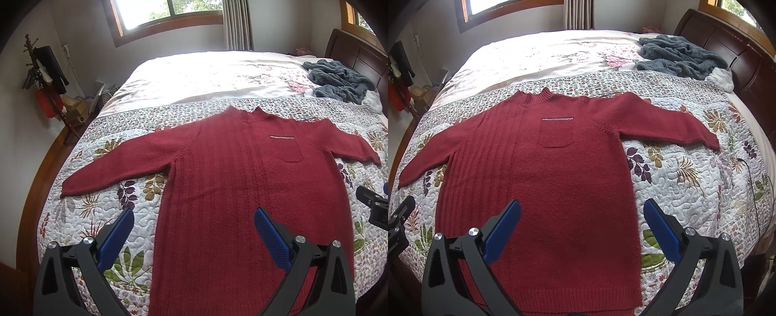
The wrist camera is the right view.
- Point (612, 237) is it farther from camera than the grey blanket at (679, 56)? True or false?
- false
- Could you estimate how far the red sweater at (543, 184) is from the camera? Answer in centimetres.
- 28.7 cm
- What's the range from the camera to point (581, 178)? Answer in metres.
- 0.297 m
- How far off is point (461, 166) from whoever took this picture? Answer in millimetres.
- 294 mm
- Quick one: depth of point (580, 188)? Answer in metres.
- 0.288 m
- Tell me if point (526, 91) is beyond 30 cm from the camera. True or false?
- true
